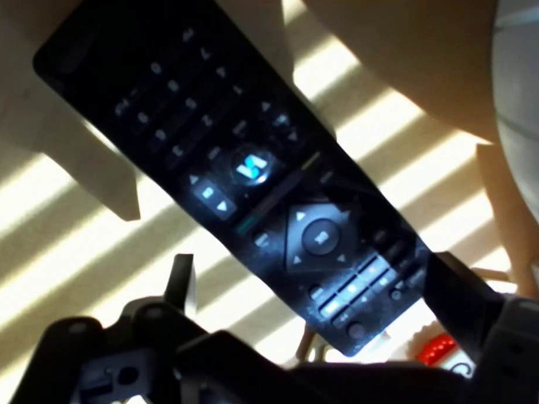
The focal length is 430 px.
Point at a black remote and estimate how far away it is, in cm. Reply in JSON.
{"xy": [152, 63], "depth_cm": 14.8}
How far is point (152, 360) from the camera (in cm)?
11.3
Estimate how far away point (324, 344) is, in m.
0.200
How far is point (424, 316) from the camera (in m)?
0.208
